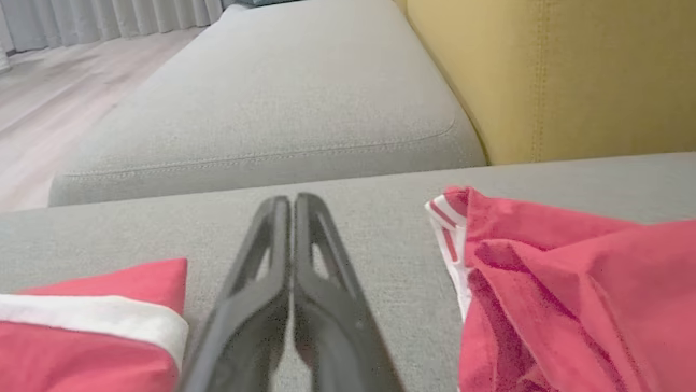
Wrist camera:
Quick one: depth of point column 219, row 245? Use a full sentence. Point column 219, row 245 is at a depth of 36cm.
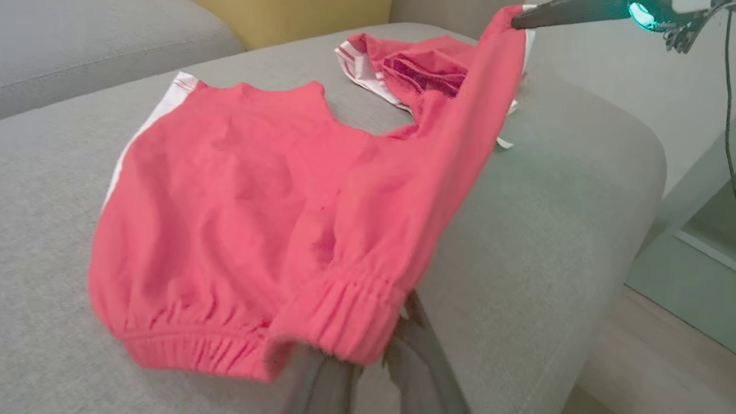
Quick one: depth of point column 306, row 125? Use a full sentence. Point column 306, row 125 is at a depth of 32cm.
